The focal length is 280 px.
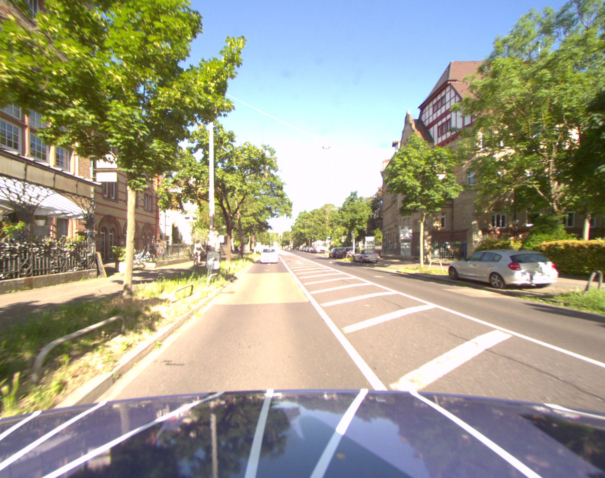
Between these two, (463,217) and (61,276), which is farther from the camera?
(463,217)

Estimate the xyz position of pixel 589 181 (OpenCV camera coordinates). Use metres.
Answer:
(7.90, -1.57, 8.85)

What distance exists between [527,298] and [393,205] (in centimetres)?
3898

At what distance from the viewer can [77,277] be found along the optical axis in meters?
8.89

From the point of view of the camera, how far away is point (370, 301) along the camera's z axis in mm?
8043

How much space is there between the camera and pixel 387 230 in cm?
5243

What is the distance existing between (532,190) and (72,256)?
26247 mm

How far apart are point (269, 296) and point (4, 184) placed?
920 cm

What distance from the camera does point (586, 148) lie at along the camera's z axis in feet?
27.6

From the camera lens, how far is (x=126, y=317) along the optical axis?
455 cm

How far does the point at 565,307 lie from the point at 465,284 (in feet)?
13.6

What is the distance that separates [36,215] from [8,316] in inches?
158

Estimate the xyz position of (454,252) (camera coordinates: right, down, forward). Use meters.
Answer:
(13.29, 1.23, 26.57)

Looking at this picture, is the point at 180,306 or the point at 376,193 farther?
the point at 376,193

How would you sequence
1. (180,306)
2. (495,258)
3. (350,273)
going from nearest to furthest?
1. (180,306)
2. (495,258)
3. (350,273)

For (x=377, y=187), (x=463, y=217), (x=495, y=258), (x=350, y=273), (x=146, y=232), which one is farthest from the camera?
(x=377, y=187)

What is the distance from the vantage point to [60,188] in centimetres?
834

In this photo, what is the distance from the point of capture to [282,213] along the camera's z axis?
128 feet

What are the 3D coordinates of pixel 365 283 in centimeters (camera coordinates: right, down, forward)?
(264, 194, 1246)

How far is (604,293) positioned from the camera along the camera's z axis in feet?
29.9

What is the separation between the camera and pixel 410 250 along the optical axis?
102 ft

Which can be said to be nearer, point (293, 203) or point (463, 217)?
point (463, 217)

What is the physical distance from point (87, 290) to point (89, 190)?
413cm
